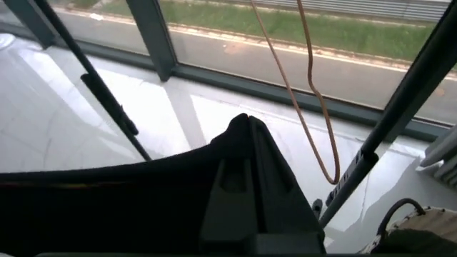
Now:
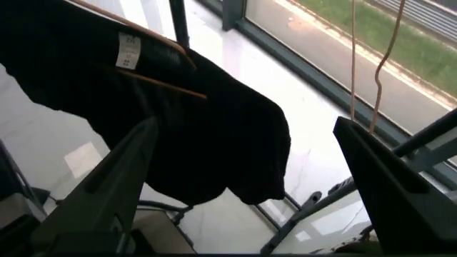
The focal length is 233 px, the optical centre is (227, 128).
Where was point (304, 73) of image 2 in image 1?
[254, 90]
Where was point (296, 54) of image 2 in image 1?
[239, 76]
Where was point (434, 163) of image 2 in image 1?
[405, 124]
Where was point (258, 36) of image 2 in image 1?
[197, 74]
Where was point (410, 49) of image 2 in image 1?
[333, 33]
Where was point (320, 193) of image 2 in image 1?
[320, 200]
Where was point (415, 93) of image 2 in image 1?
[357, 68]
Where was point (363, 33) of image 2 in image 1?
[291, 35]
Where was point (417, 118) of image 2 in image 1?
[370, 88]
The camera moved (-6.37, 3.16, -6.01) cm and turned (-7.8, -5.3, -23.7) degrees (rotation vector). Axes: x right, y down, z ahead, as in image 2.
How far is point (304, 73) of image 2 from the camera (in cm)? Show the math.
Match in image 1: (254, 90)
Lens distortion: small
With the camera's turn undone = (254, 90) rotated by (7.8, 5.3, 23.7) degrees = (297, 76)
Disparity in x = 297 - 304 = -7 px, too small to triangulate
Estimated depth ≈ 145.2 cm
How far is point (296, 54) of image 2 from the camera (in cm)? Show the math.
Match in image 1: (239, 76)
Lens distortion: small
With the camera's turn undone = (239, 76) rotated by (7.8, 5.3, 23.7) degrees = (289, 56)
Disparity in x = 289 - 296 = -7 px, too small to triangulate
Estimated depth ≈ 151.8 cm
